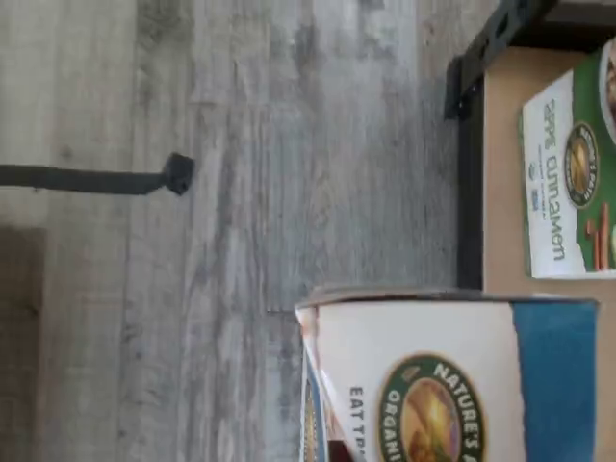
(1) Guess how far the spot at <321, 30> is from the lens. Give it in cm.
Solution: The camera is 51.5 centimeters from the spot at <321, 30>.
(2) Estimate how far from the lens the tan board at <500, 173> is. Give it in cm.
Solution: 42.4 centimeters.
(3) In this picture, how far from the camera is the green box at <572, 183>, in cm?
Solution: Estimated at 34.8 centimeters.
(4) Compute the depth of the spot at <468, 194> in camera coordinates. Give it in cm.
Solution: 46.8 centimeters from the camera.
